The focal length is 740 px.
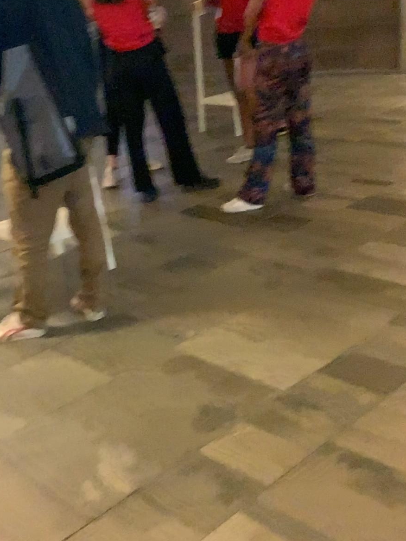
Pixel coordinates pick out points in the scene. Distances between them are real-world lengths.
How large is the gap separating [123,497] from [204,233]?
2.32 m

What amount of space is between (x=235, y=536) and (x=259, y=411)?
2.02 feet

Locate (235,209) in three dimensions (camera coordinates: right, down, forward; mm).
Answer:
(196, -365, 4507)

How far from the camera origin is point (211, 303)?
3406 millimetres

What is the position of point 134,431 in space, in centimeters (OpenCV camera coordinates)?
(-23, 55, 248)

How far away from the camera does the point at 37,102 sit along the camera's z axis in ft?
9.31

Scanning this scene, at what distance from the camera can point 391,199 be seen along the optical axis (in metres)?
4.45

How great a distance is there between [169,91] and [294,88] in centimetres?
88

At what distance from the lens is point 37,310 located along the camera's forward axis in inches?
128

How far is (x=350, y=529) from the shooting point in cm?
194

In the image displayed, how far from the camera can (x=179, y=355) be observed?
2.96 meters

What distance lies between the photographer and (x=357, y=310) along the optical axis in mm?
3178

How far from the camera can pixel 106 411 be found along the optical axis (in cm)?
263

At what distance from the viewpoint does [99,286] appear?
3556 mm

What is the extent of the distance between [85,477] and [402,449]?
0.99 meters

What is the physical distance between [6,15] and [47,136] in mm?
474

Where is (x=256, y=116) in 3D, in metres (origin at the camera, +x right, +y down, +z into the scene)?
(0.32, -0.93, 4.56)
